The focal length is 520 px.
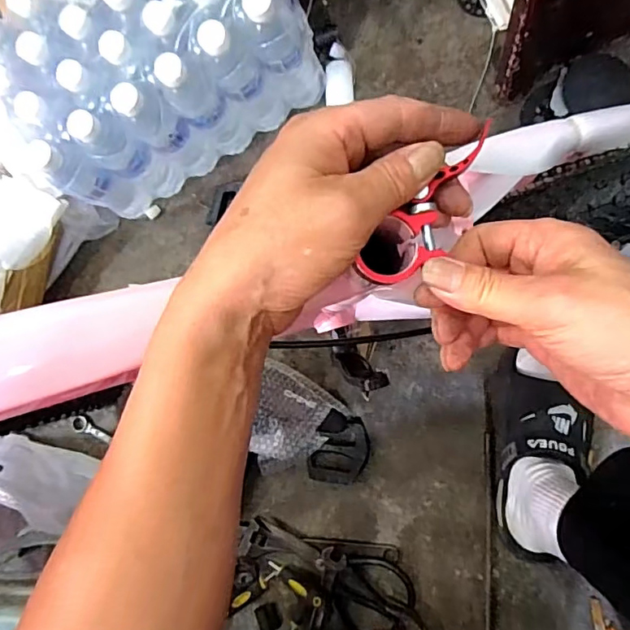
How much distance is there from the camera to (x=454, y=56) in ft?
2.463

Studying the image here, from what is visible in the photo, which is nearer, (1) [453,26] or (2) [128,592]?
(2) [128,592]

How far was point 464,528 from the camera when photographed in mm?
683

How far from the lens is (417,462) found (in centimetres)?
71.0

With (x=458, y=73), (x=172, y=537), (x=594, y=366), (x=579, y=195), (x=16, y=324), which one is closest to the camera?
(x=594, y=366)

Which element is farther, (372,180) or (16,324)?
(16,324)

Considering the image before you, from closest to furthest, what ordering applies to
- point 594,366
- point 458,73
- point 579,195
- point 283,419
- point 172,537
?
point 594,366
point 172,537
point 579,195
point 283,419
point 458,73

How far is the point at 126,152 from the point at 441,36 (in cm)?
48.0

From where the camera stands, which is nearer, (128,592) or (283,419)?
(128,592)

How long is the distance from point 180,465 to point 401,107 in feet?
0.642

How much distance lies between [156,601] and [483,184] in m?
0.308

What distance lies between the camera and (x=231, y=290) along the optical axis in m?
0.226

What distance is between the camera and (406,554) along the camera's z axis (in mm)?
699

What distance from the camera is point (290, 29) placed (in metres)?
0.627

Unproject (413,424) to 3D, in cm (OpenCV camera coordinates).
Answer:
(13.9, 15.3, 71.8)

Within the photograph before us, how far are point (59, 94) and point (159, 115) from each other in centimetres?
12.1

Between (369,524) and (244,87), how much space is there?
60.3cm

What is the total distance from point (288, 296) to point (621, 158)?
0.225 metres

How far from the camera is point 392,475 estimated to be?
2.344ft

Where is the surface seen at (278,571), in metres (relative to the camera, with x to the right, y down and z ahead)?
(-0.049, 0.357, 0.725)

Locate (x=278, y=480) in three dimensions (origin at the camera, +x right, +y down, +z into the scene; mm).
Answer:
(-50, 237, 745)

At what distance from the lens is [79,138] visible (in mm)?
636

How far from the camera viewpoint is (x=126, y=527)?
0.759 ft
